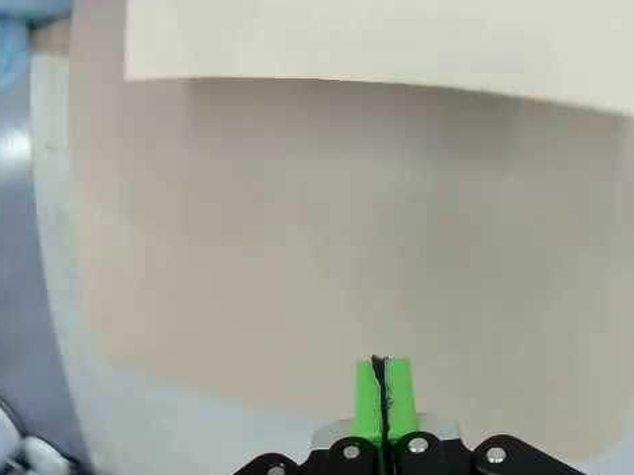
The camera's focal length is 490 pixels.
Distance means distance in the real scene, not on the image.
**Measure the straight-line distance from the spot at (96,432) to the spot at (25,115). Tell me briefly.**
Somewhere around 1418 millimeters.

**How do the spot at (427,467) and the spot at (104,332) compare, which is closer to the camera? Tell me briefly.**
The spot at (427,467), by the look of it.

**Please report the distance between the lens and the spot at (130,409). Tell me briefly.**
Estimated at 1854 millimeters.

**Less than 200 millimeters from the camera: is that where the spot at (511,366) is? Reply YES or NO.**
NO

